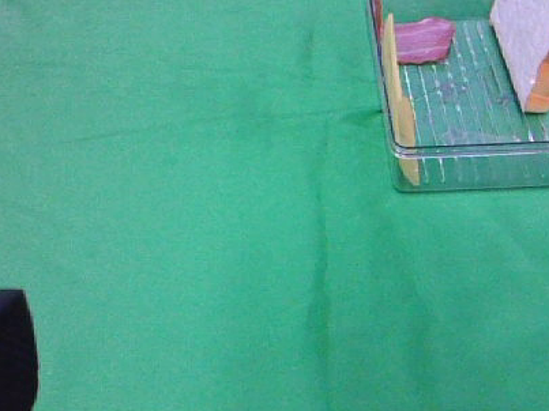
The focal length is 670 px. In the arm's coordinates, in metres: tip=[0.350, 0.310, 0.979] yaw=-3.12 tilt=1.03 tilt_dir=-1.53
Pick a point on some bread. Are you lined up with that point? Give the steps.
Bread: at (546, 2)
Where the gripper would land if it went straight down: below the picture
Offset right in the picture ≈ 0.161 m
Offset up in the picture ≈ 0.305 m
Picture right, in the arm's axes = (cos(yaw), sin(yaw)) = (cos(-3.12), sin(-3.12)) = (-1.000, -0.022)
Picture up, in the arm's axes = (-sin(yaw), cos(yaw)) = (0.022, -1.000)
Move = offset right × picture right + offset up × picture up = 0.161 × (-1.000, -0.022) + 0.305 × (0.022, -1.000) = (-0.154, -0.309) m
Goal = tip + move = (0.350, 0.310) + (-0.154, -0.309) = (0.196, 0.001) m
Distance to move = √((-0.154)² + (-0.309)²) = 0.345 m
Lined up (within 0.02 m)? 0.345 ≥ 0.02, so no
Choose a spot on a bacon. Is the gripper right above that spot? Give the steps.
Bacon: at (427, 38)
Where the gripper would land if it went straight down: below the picture
Offset right in the picture ≈ 0.095 m
Offset up in the picture ≈ 0.345 m
Picture right, in the arm's axes = (cos(yaw), sin(yaw)) = (cos(-3.12), sin(-3.12)) = (-1.000, -0.022)
Picture up, in the arm's axes = (-sin(yaw), cos(yaw)) = (0.022, -1.000)
Move = offset right × picture right + offset up × picture up = 0.095 × (-1.000, -0.022) + 0.345 × (0.022, -1.000) = (-0.087, -0.347) m
Goal = tip + move = (0.350, 0.310) + (-0.087, -0.347) = (0.263, -0.037) m
Distance to move = √((-0.087)² + (-0.347)²) = 0.358 m
Lined up (within 0.02 m)? 0.358 ≥ 0.02, so no
